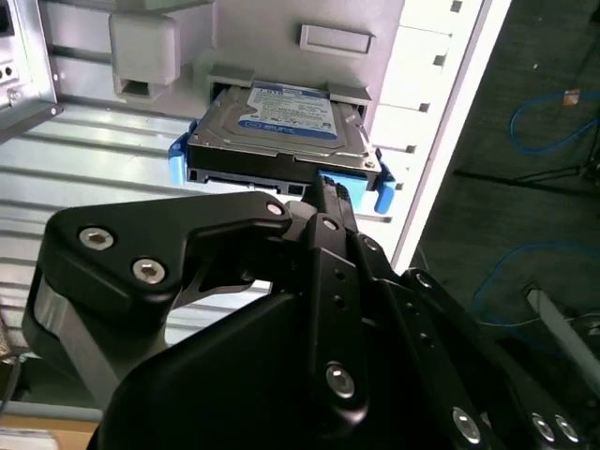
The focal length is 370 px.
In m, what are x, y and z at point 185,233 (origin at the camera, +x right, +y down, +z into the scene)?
(-0.027, 0.003, 0.087)

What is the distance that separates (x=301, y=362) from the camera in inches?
2.71

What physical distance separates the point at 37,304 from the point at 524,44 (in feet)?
4.204

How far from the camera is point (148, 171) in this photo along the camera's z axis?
363mm

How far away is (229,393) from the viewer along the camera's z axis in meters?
0.062

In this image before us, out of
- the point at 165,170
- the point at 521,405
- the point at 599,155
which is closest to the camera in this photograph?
the point at 521,405

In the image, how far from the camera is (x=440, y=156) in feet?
1.156

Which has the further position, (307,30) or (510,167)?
(510,167)

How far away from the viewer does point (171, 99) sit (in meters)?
0.322

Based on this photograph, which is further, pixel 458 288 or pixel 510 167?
pixel 458 288

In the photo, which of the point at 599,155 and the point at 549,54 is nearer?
the point at 549,54

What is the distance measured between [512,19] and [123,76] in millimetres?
1158

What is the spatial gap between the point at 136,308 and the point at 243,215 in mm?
43

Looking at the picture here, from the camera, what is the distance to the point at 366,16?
0.281 meters

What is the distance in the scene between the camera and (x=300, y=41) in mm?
283

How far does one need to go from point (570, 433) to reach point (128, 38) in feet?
0.684

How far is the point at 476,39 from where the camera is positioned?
29.7cm

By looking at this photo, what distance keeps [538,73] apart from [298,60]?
42.67 inches

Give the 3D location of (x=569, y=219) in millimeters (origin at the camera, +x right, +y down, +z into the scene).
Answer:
(977, -11, 1326)

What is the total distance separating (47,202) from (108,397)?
394 mm

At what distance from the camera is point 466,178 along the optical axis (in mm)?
1253

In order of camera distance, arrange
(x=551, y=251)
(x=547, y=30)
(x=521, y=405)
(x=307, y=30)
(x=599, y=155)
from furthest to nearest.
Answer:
1. (x=551, y=251)
2. (x=599, y=155)
3. (x=547, y=30)
4. (x=307, y=30)
5. (x=521, y=405)

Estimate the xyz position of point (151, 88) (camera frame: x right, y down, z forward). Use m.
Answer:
(-0.111, -0.100, 0.276)
